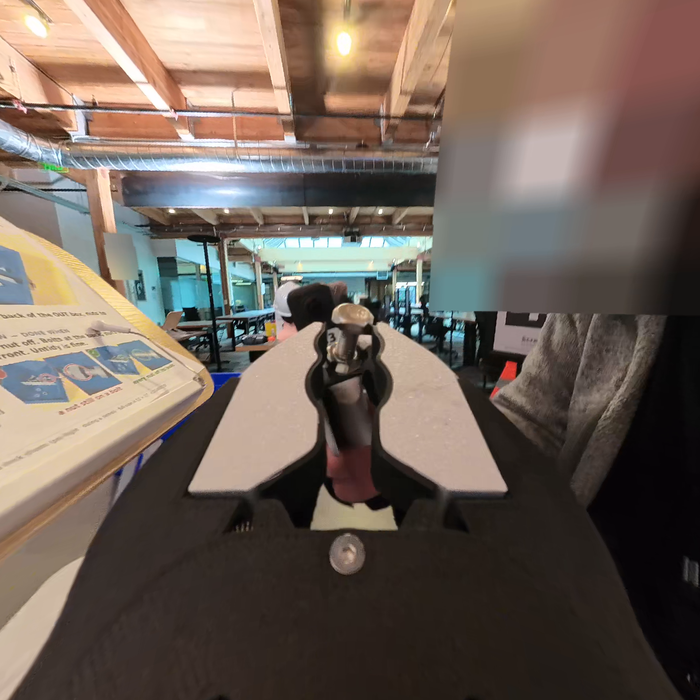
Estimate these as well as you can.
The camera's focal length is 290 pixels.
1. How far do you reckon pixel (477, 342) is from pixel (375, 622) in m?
4.50 meters
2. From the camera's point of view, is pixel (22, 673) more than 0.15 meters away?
yes
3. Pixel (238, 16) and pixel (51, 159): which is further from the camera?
pixel (51, 159)
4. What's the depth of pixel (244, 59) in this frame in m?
2.92 meters
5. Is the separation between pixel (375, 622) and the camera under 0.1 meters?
yes
